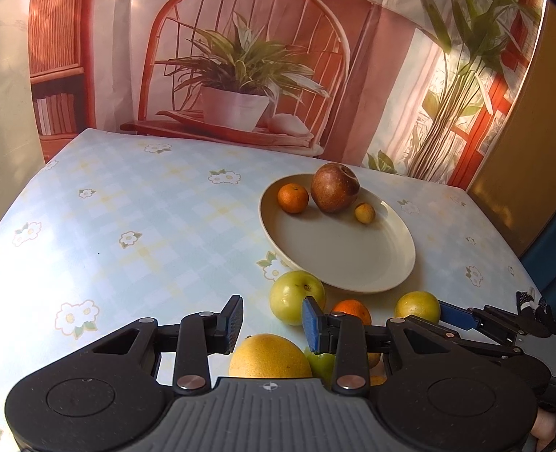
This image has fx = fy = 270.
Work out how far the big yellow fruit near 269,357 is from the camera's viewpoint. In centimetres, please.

Around 15.4 cm

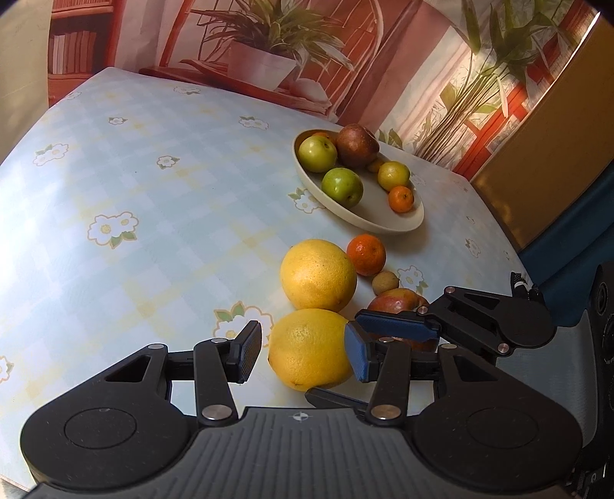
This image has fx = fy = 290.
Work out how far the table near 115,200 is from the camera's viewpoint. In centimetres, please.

Around 21.6 cm

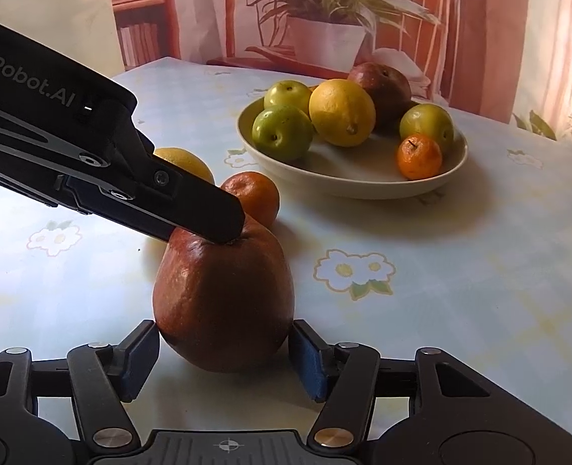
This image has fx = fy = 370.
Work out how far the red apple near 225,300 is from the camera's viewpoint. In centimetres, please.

Around 11.7 cm

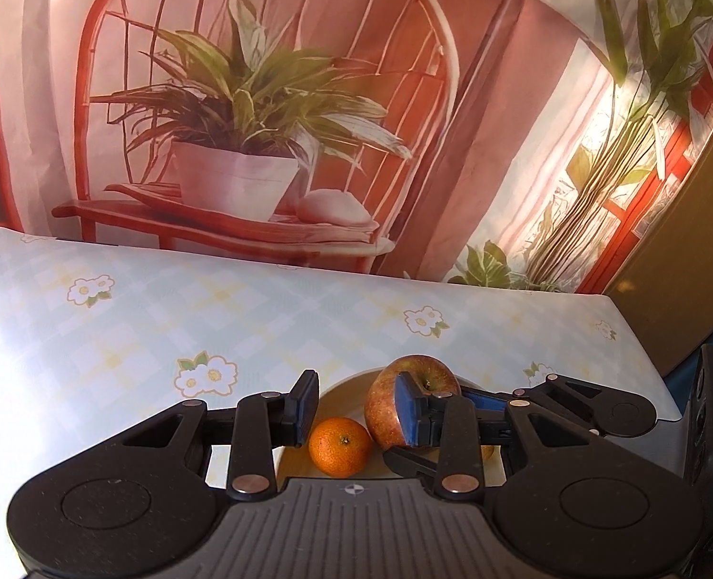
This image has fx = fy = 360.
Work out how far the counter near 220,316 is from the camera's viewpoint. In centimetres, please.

Around 26.9 cm

